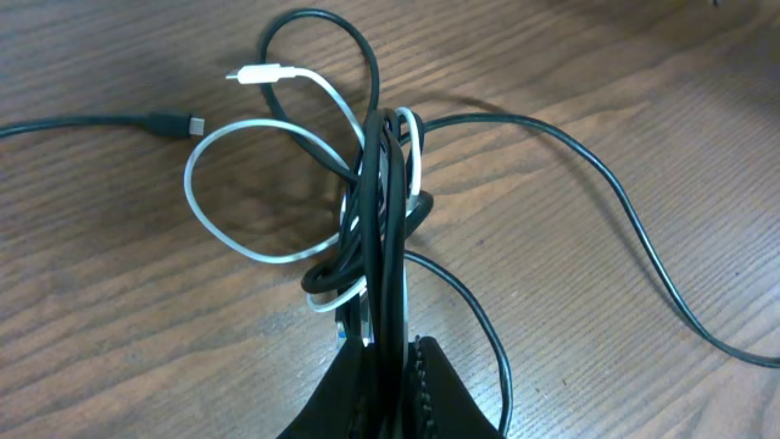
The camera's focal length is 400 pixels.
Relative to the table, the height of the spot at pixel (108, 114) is zero centimetres.
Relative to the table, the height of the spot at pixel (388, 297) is thirteen centimetres.
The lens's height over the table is twenty-one centimetres.
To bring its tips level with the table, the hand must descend twelve centimetres.
